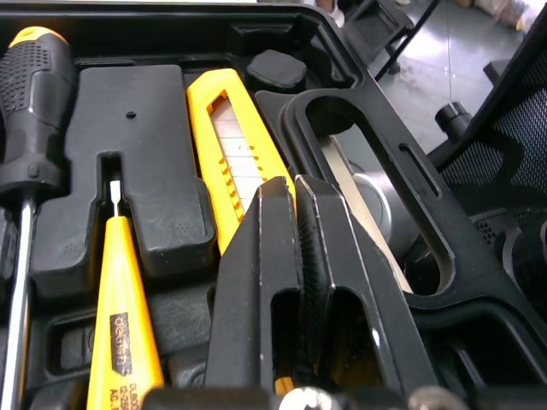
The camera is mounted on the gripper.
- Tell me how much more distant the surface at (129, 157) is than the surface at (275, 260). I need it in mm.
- It's 59 millimeters deeper.
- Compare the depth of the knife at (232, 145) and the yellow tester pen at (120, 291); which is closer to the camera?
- The yellow tester pen, by the look of it.
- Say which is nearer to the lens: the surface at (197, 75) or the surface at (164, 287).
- I'd say the surface at (164, 287).
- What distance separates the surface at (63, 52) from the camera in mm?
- It's roughly 140 millimeters from the lens.
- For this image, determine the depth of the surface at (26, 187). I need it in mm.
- Roughly 105 millimeters from the viewpoint.
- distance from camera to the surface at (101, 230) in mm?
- Somewhere near 105 millimeters.
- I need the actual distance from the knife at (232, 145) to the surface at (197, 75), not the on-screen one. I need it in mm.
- About 67 millimeters, straight-line.
